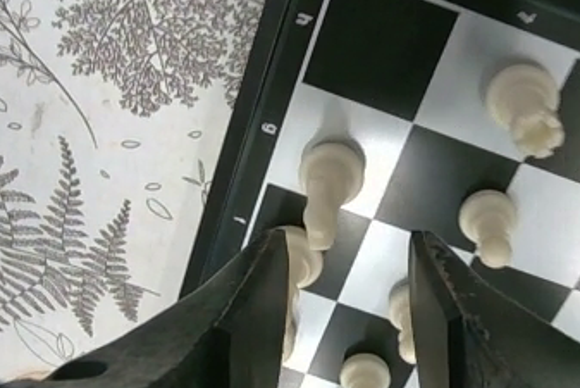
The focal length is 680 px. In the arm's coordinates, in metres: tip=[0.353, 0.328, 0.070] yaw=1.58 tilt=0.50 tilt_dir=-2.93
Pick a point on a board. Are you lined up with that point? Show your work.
Board: at (243, 156)
Spot straight below the gripper: (359, 183)
Gap right in the image: about -0.033 m
Gap up in the image: about 0.004 m
Image right, in the arm's axes = (cos(yaw), sin(yaw)) = (cos(1.58), sin(1.58)) = (-0.009, 1.000)
Image up, in the arm's axes = (-sin(yaw), cos(yaw)) = (-1.000, -0.009)
Move = gap right * image right + gap up * image up = -0.033 * (-0.009, 1.000) + 0.004 * (-1.000, -0.009) = (-0.004, -0.033) m
Target = tip + move = (0.353, 0.328) + (-0.004, -0.033) = (0.349, 0.295) m
Length of the move = sqrt((-0.004)^2 + (-0.033)^2) = 0.033 m
Lined up (within 0.02 m)? 0.033 >= 0.02, so no
